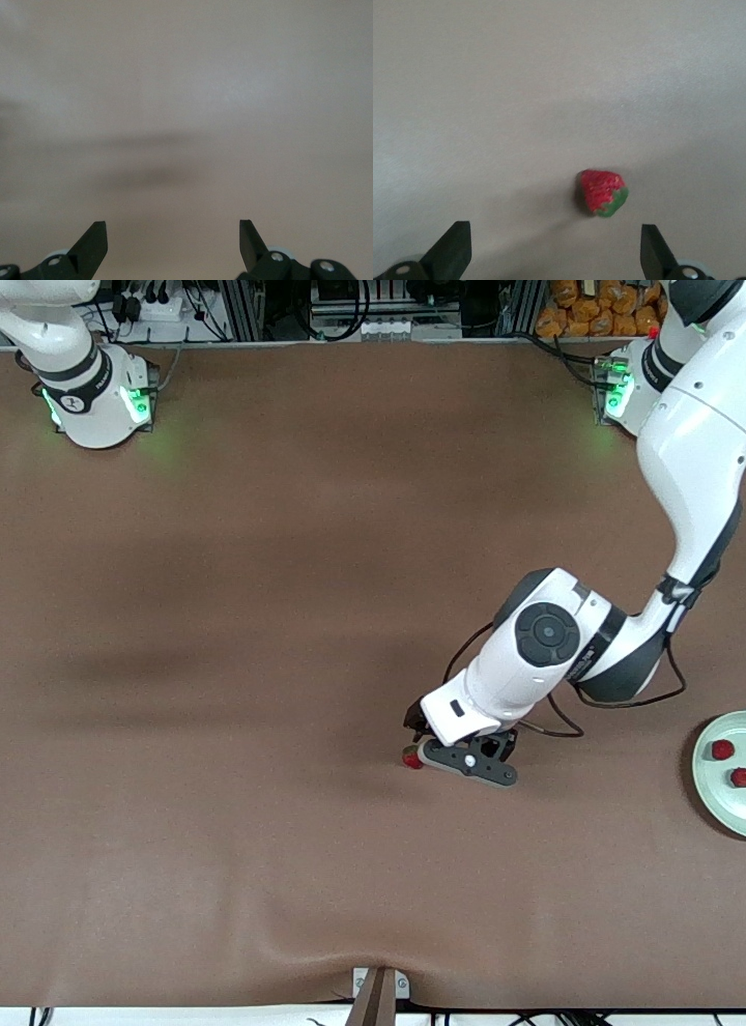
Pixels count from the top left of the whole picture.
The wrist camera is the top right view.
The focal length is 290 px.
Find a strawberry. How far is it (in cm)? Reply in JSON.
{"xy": [601, 191], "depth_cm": 20.1}
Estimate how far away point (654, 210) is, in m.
0.233
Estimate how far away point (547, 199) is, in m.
0.219
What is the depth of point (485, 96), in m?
0.215
